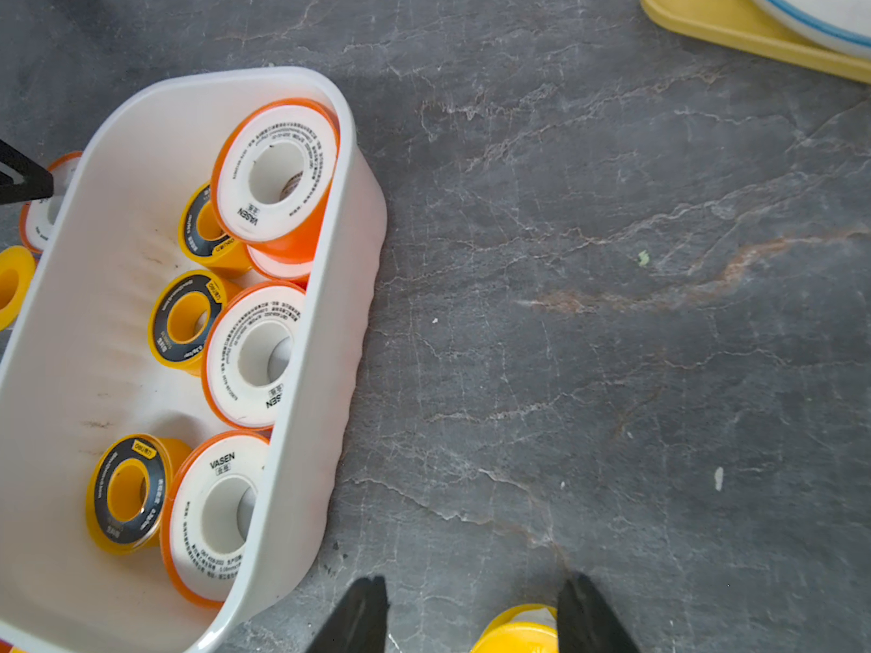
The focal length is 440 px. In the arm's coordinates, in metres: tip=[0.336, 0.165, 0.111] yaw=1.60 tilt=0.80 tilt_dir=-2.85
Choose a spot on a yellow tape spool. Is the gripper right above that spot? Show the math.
Yellow tape spool: at (3, 283)
Going straight down, the gripper lands at: (534, 547)
Offset right in the image ≈ -0.347 m
Offset up in the image ≈ 0.145 m
Image right, in the arm's axes = (cos(yaw), sin(yaw)) = (cos(1.60), sin(1.60)) = (-0.029, 1.000)
Image up, in the arm's axes = (-sin(yaw), cos(yaw)) = (-1.000, -0.029)
Move = offset right × image right + offset up × image up = -0.347 × (-0.029, 1.000) + 0.145 × (-1.000, -0.029) = (-0.135, -0.351) m
Goal = tip + move = (0.336, 0.165) + (-0.135, -0.351) = (0.201, -0.186) m
Distance to move = √((-0.135)² + (-0.351)²) = 0.376 m
Lined up (within 0.02 m)? 0.376 ≥ 0.02, so no
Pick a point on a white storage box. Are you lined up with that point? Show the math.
White storage box: at (90, 609)
Going straight down, the gripper lands at: (534, 547)
Offset right in the image ≈ -0.196 m
Offset up in the image ≈ -0.026 m
Image right, in the arm's axes = (cos(yaw), sin(yaw)) = (cos(1.60), sin(1.60)) = (-0.029, 1.000)
Image up, in the arm's axes = (-sin(yaw), cos(yaw)) = (-1.000, -0.029)
Move = offset right × image right + offset up × image up = -0.196 × (-0.029, 1.000) + (-0.026) × (-1.000, -0.029) = (0.032, -0.195) m
Goal = tip + move = (0.336, 0.165) + (0.032, -0.195) = (0.368, -0.030) m
Distance to move = √(0.032² + (-0.195)²) = 0.198 m
Lined up (within 0.02 m)? 0.198 ≥ 0.02, so no
